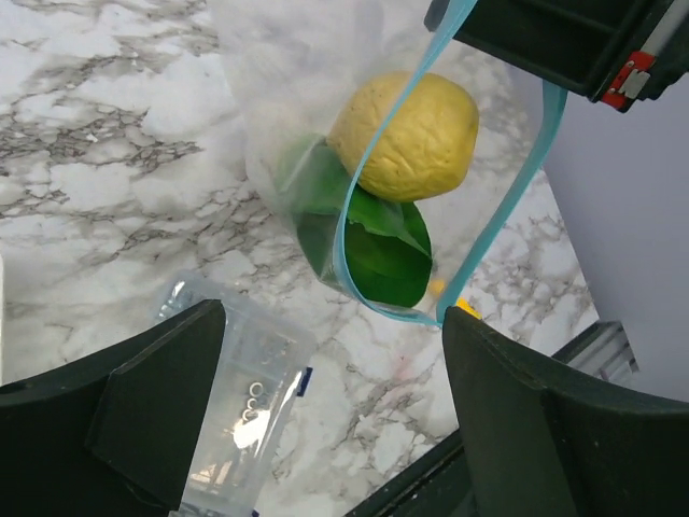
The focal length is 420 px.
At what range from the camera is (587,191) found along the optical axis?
695 millimetres

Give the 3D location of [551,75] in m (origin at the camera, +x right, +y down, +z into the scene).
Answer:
(0.086, -0.079, 0.176)

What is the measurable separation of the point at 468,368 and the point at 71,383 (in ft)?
0.298

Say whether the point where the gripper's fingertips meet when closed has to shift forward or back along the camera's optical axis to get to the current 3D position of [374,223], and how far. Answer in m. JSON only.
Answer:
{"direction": "forward", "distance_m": 0.080}

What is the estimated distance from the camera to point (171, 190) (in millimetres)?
378

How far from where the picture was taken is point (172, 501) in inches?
4.20

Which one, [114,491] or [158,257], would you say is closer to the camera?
[114,491]

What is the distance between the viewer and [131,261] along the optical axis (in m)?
0.349

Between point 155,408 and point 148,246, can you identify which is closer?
point 155,408

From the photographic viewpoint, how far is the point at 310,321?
0.424 meters

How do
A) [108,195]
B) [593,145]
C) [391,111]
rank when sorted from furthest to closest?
[593,145], [108,195], [391,111]

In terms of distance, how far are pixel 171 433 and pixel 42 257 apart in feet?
0.941

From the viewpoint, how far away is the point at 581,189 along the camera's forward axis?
0.701 metres

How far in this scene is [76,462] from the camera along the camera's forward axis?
2.71 inches

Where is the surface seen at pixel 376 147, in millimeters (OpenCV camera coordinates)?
(15, -60, 216)

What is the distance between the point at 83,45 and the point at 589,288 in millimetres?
783

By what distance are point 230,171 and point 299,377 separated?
210 millimetres

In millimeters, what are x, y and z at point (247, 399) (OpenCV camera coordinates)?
(-89, 120, 372)

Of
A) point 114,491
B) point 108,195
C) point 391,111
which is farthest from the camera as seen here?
point 108,195

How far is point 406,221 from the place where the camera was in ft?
0.801

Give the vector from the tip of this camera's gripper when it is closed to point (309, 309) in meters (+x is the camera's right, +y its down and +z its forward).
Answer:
(-0.032, 0.028, 0.277)

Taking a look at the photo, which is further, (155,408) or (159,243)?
(159,243)

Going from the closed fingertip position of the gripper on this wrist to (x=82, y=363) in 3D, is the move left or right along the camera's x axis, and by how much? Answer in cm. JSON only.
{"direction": "left", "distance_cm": 5.1}

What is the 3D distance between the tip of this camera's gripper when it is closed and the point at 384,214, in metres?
0.103

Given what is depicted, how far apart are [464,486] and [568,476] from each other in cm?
48.9

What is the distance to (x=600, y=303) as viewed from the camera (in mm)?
727

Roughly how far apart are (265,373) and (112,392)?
1.043 feet
